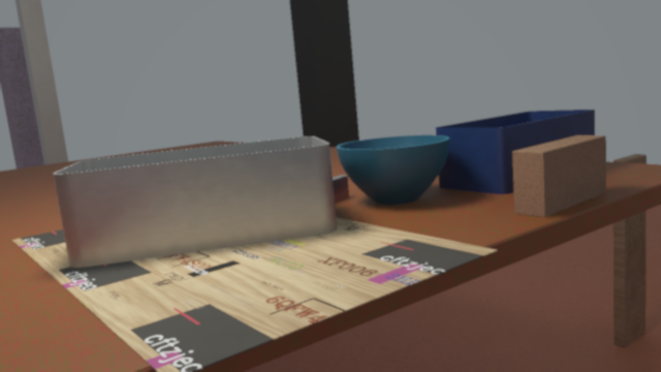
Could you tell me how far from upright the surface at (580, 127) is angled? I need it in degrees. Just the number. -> 0
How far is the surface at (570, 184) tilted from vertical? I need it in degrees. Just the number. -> 0
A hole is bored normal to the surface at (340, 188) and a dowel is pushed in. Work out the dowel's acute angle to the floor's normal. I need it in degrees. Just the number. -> 90
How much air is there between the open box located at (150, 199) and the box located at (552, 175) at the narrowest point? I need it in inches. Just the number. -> 8.3
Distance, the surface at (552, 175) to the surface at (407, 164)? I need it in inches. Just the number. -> 6.8
